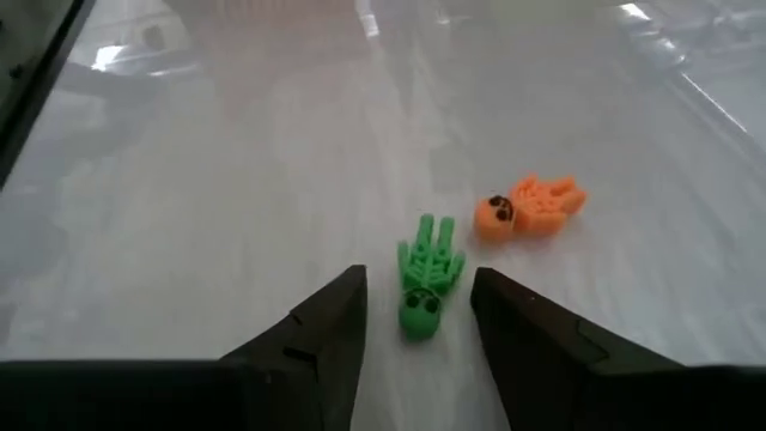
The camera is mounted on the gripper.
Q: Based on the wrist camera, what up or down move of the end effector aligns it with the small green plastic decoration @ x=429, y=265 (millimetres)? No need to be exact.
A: 4 mm up
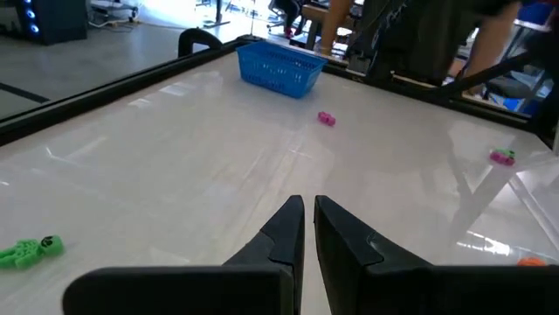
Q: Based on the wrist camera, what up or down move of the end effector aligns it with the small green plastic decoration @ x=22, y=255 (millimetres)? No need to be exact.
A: 75 mm down
